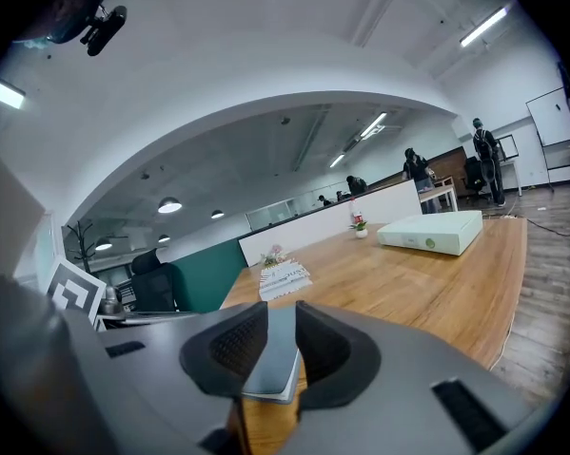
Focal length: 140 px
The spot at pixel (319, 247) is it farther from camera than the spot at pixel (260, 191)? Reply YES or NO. NO
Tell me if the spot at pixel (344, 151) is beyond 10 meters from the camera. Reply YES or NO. NO
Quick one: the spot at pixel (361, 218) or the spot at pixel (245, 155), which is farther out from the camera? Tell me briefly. I think the spot at pixel (245, 155).
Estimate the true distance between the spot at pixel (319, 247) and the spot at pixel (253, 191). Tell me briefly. Straight line: 4.97 meters.
